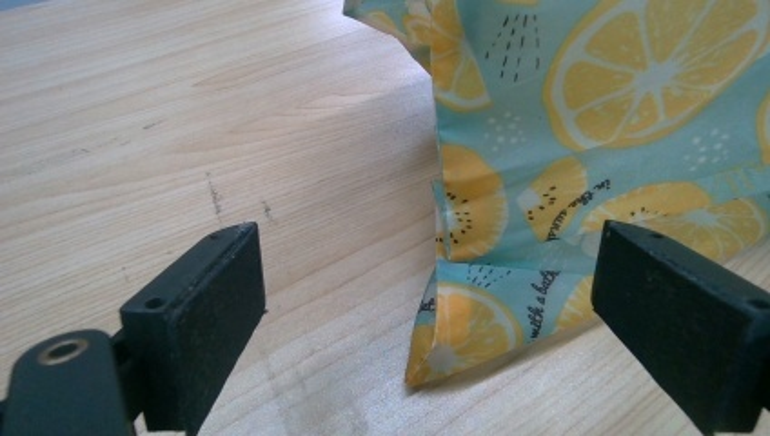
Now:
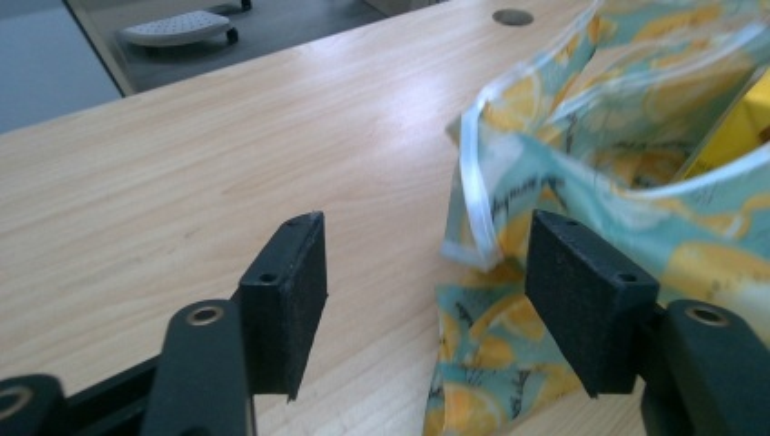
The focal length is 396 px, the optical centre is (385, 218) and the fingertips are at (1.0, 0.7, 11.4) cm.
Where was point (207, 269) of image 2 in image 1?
[164, 163]
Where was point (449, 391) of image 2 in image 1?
[444, 296]
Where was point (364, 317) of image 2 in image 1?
[349, 221]
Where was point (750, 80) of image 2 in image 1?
out of view
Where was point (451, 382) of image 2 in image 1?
[447, 284]
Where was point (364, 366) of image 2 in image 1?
[347, 276]
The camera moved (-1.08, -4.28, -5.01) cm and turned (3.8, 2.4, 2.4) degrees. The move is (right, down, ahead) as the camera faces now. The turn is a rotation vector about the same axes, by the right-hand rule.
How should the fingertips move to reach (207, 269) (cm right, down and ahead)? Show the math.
Same point in image 1: (164, 163)
Lens distortion: small
Without the rotation = (164, 163) rotated by (-3.8, -2.4, -2.4) degrees = (142, 198)
Shift in y = 198 - 269 = -71 px
Pixels from centre = 198 - 218 = -20 px
Depth = (focal length · move down - pixels from centre · move ahead) / shift = (396 · (-4.28) - (-20) · (-5.01)) / (-71) = (-1694.88 - 100.2) / (-71) = -1795.08 / (-71) = 25.3 cm
Right of the camera = (x - centre x) · depth / focal length = (207 - 385) · 25.3 / 396 = -11.4 cm
Down from the camera = (y - centre y) · depth / focal length = (269 - 218) · 25.3 / 396 = 3.3 cm
From the fingertips = (right, down, depth) - fingertips = (-11.4, 3.3, 25.3) - (1.0, 0.7, 11.4) = (-12.4, 2.6, 13.9) cm
Would the fingertips close on that exact spot? no
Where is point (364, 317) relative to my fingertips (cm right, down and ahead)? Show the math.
Same point in image 1: (349, 221)
Lens distortion: small
Without the rotation = (349, 221) rotated by (-3.8, -2.4, -2.4) degrees = (333, 249)
Shift in y = 249 - 317 = -68 px
Pixels from centre = 249 - 218 = 31 px
Depth = (focal length · move down - pixels from centre · move ahead) / shift = (396 · (-4.28) - 31 · (-5.01)) / (-68) = (-1694.88 - (-155.31)) / (-68) = -1539.57 / (-68) = 22.6 cm
Right of the camera = (x - centre x) · depth / focal length = (364 - 385) · 22.6 / 396 = -1.2 cm
Down from the camera = (y - centre y) · depth / focal length = (317 - 218) · 22.6 / 396 = 5.7 cm
From the fingertips = (right, down, depth) - fingertips = (-1.2, 5.7, 22.6) - (1.0, 0.7, 11.4) = (-2.2, 5.0, 11.2) cm
Would the fingertips close on that exact spot? no
